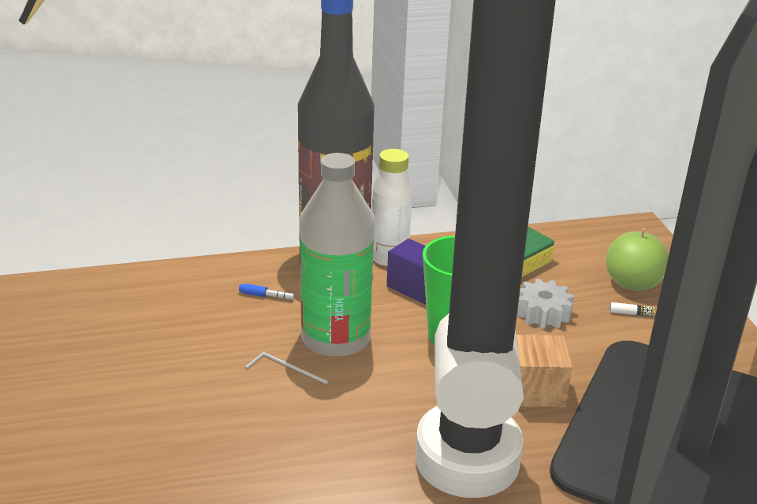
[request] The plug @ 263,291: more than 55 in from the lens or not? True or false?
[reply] false
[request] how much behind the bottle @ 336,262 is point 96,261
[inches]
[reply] 60.6
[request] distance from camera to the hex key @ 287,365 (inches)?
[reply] 37.3
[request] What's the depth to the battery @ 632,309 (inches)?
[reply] 40.6
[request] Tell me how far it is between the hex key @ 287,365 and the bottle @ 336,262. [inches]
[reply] 4.5
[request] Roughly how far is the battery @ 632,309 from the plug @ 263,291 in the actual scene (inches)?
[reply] 14.8
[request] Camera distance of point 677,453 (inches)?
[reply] 33.6
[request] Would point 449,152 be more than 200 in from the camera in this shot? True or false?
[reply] false
